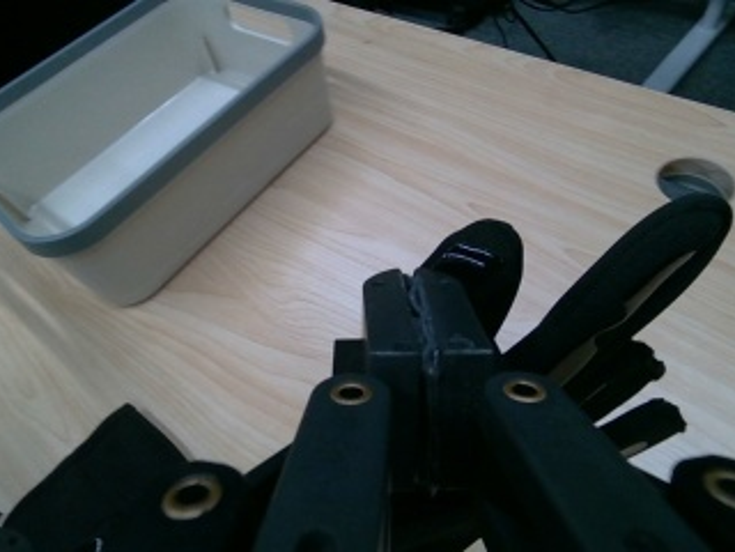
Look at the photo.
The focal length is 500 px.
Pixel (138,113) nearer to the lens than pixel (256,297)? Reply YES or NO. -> NO.
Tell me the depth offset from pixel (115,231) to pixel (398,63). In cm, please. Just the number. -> 17.7
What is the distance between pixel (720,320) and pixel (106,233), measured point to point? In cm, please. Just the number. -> 36.8
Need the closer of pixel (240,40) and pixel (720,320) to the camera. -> pixel (720,320)
